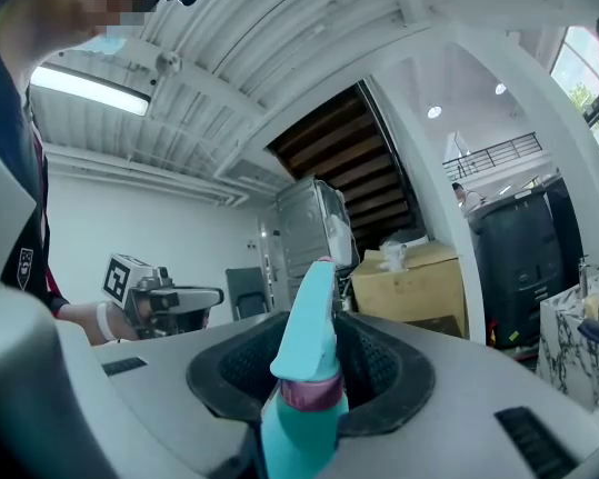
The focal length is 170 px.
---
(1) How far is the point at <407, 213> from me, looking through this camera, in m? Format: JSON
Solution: {"result_m": 2.29}
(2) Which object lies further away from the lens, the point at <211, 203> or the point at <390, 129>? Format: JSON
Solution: {"result": "point at <211, 203>"}
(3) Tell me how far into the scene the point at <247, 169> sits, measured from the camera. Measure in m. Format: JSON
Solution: {"result_m": 2.43}
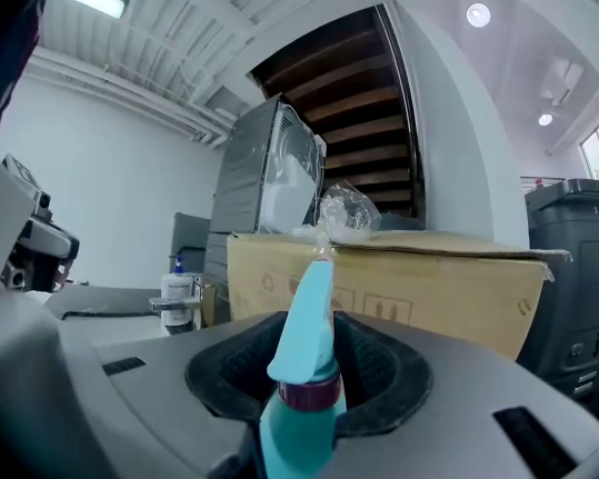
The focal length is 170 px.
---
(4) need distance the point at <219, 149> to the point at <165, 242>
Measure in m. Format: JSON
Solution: {"result_m": 1.60}
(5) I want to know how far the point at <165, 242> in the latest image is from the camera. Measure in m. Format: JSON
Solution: {"result_m": 1.86}
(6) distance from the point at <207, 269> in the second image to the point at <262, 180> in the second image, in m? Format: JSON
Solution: {"result_m": 0.66}
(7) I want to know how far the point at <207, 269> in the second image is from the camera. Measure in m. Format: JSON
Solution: {"result_m": 1.01}
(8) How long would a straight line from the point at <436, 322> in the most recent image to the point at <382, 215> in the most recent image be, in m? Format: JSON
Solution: {"result_m": 1.04}
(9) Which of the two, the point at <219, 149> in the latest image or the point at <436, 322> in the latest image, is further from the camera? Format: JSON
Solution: {"result": "point at <219, 149> in the latest image"}
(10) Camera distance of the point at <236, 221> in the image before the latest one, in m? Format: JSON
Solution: {"result_m": 2.87}
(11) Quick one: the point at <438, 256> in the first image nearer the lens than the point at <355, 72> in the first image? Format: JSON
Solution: {"result": true}
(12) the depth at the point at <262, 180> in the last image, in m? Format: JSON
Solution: {"result_m": 0.78}
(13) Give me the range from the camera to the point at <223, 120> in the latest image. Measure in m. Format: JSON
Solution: {"result_m": 1.71}
